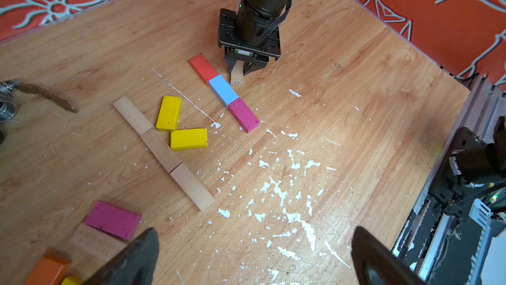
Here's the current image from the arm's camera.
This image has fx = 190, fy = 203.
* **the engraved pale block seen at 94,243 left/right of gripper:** Left.
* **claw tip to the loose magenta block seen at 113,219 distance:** 26.2cm.
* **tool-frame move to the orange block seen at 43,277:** Left 25.3cm; down 16.3cm; forward 6.6cm.
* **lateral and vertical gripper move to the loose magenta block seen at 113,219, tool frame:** Left 19.3cm; down 13.2cm.
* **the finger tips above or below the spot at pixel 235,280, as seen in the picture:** Above.
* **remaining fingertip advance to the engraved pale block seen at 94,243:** 9.6cm.
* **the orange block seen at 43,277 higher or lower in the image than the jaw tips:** Lower.
